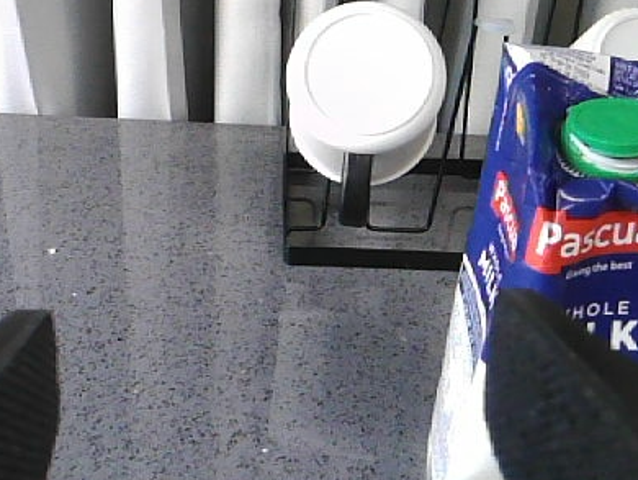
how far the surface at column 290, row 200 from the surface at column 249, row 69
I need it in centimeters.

14.6 cm.

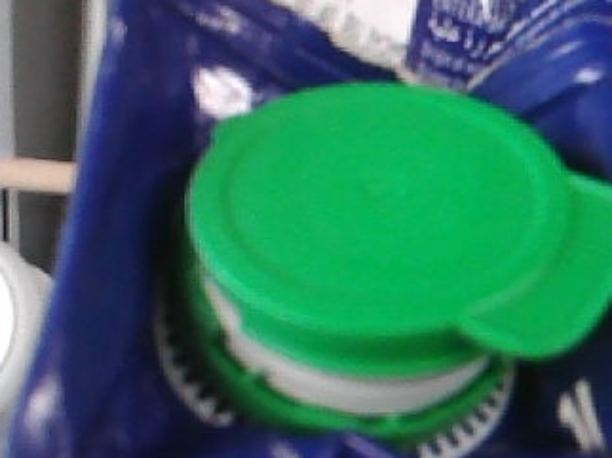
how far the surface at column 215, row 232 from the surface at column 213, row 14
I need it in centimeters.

2.4 cm.

